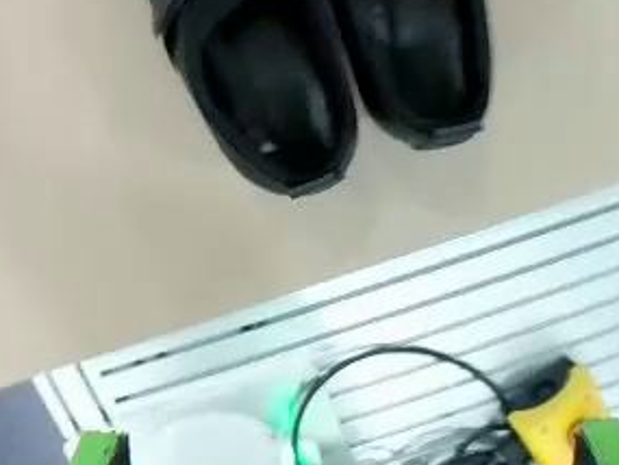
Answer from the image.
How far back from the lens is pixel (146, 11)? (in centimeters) 41.9 centimeters
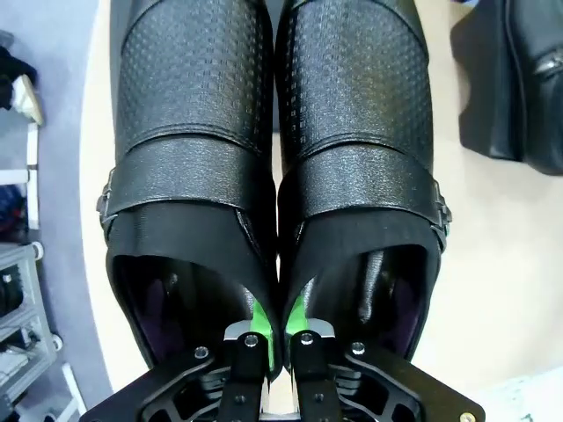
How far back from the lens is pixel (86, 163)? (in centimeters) 34.8 centimeters
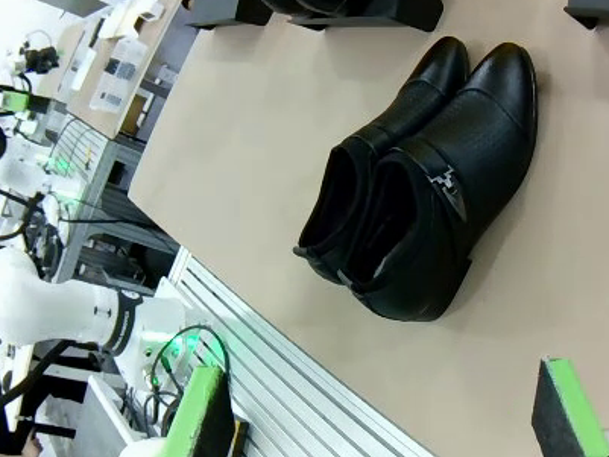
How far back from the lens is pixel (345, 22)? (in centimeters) 66.8 centimeters
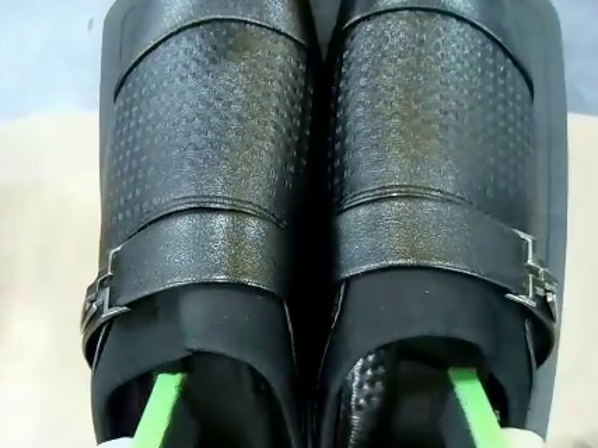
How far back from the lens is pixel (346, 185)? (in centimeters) 14.9 centimeters
